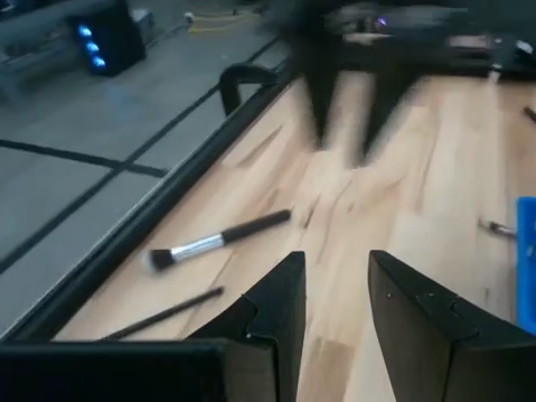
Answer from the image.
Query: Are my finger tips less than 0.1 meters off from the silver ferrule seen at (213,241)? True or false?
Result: false
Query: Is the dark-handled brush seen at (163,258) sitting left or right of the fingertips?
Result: left
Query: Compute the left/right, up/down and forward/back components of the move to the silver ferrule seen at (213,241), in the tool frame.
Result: 0.100 meters left, 0.093 meters down and 0.209 meters forward
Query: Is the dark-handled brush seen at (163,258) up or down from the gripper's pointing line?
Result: down
